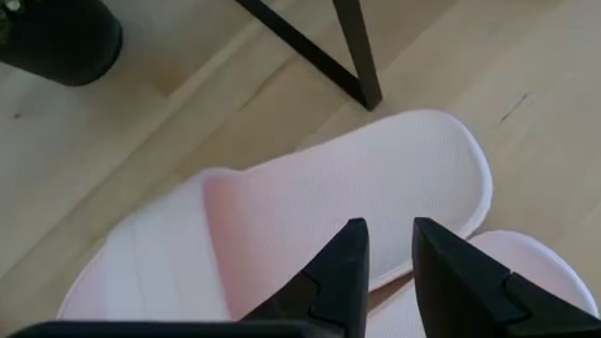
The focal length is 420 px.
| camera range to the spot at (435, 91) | 247 millimetres |
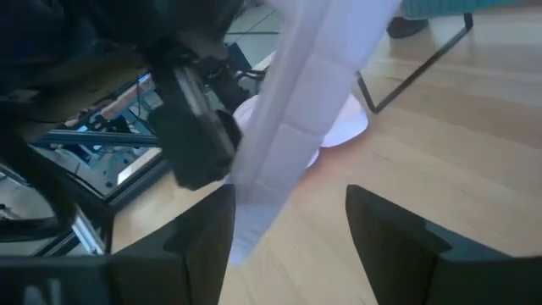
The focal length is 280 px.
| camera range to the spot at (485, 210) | 216 millimetres |
